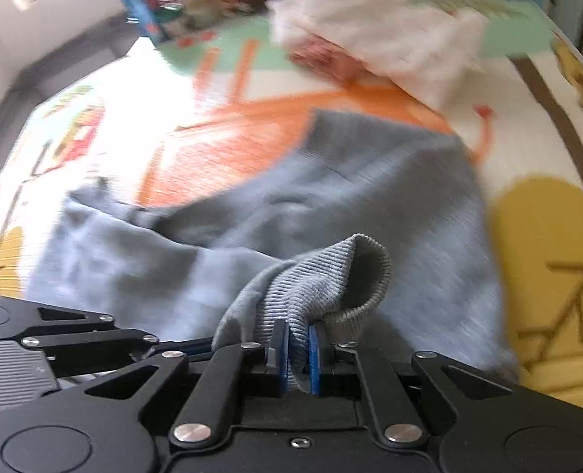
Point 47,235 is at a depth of 459 millimeters.
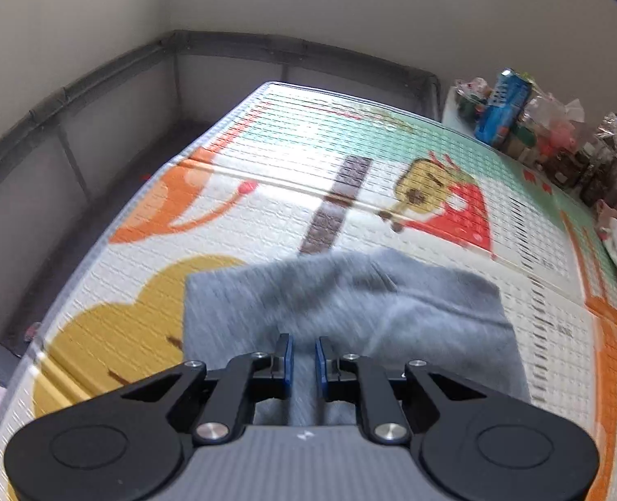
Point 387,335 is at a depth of 166 millimeters.
